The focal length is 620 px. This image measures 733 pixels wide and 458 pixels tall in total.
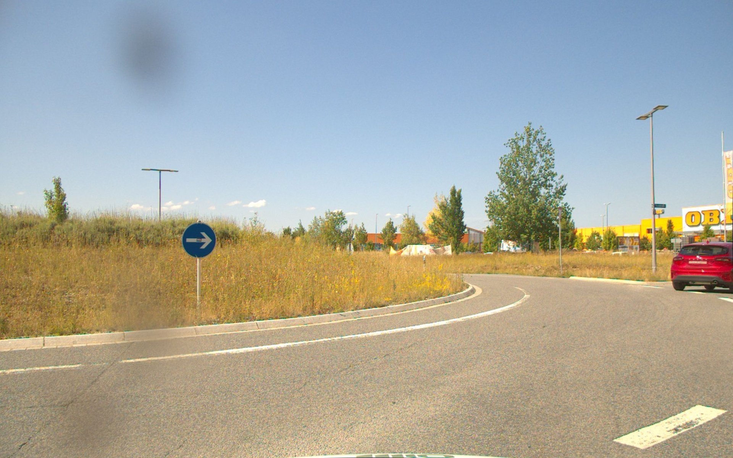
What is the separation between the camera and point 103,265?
12.4m

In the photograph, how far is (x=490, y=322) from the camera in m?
10.7

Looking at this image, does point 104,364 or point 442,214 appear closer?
point 104,364

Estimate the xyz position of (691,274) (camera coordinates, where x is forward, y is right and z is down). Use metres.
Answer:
(17.76, 9.19, 1.35)

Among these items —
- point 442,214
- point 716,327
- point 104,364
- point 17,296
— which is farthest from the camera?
point 442,214

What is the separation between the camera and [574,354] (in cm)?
768

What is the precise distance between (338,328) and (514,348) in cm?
290

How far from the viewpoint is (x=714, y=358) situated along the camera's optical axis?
24.3 ft

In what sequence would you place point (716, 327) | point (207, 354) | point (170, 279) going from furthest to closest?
point (170, 279) > point (716, 327) > point (207, 354)

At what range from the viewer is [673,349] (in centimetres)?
799

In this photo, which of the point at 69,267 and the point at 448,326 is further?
the point at 69,267

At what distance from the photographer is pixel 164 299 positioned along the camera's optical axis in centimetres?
990

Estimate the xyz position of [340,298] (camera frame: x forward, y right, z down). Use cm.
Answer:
(1197, -62, 135)

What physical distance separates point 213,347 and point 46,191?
12859 millimetres

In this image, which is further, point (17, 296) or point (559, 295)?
point (559, 295)

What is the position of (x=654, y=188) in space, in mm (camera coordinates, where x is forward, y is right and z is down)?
(26798, 12265, -1524)

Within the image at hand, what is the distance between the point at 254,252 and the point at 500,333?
9.73 meters

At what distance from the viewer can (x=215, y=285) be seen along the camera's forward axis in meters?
12.8

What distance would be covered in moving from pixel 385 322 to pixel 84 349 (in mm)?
4697

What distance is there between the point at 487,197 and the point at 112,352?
46.0 meters

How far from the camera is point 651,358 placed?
290 inches

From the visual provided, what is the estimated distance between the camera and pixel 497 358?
737cm

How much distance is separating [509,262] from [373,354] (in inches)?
1247
